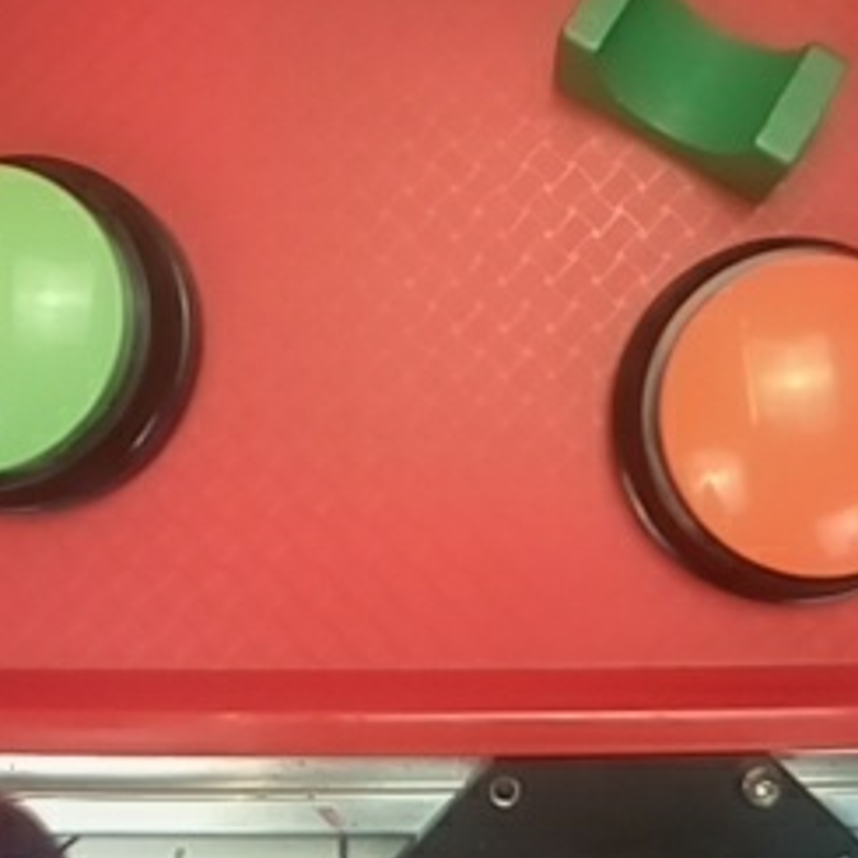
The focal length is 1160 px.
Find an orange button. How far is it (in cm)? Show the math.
Location: (814, 411)
Edge pixels: (817, 250), (817, 576)
Apparent size = 576 - 250 = 326 px
True size: about 7.1 cm
Distance from the camera = focal length * true size / apparent size = 1160 * 7.1 / 326 = 25.3 cm
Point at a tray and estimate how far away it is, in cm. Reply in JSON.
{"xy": [383, 611], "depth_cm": 28.1}
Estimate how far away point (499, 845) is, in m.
0.26
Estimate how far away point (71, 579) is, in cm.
27.9
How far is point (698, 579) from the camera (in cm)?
28.1
